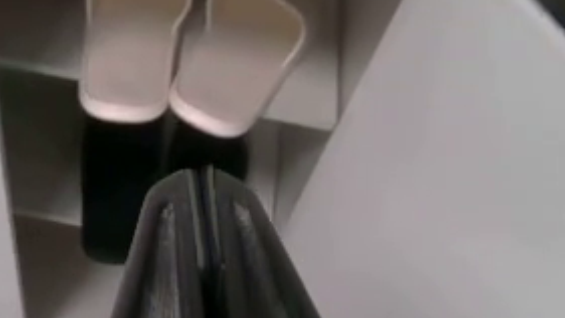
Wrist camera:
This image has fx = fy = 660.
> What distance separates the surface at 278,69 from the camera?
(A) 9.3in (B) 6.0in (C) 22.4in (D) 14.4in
(C) 22.4in
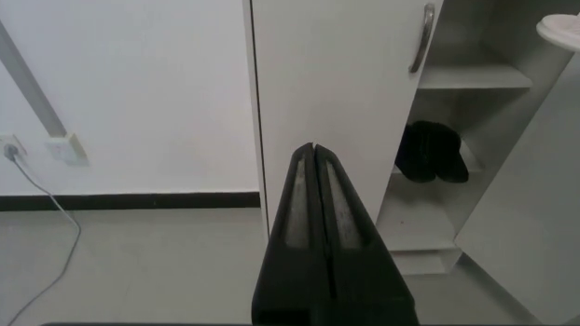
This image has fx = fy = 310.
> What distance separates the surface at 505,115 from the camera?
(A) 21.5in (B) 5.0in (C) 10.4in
(A) 21.5in
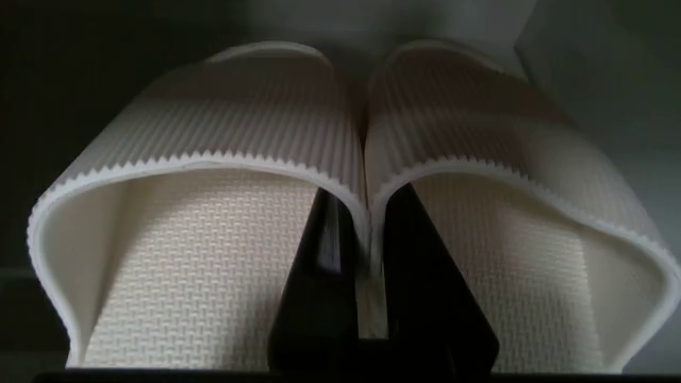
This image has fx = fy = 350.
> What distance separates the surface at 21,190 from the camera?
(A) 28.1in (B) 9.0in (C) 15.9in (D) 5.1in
(B) 9.0in
